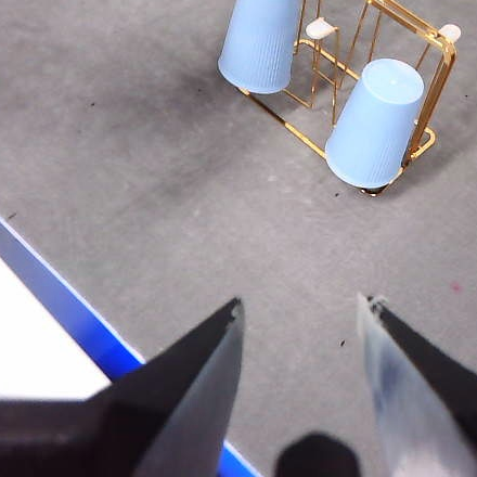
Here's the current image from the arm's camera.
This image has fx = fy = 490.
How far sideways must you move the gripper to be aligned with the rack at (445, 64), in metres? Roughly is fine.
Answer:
right: 0.12
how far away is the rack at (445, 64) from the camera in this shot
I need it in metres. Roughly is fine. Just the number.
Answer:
0.43
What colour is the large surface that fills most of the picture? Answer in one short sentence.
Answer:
The surface is grey.
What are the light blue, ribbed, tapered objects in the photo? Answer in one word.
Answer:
Cups
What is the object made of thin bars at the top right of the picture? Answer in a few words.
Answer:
A wire cup rack
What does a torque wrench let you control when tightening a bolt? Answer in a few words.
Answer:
How much twisting force is applied
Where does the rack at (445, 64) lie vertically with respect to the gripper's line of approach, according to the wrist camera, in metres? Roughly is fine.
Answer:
up: 0.04
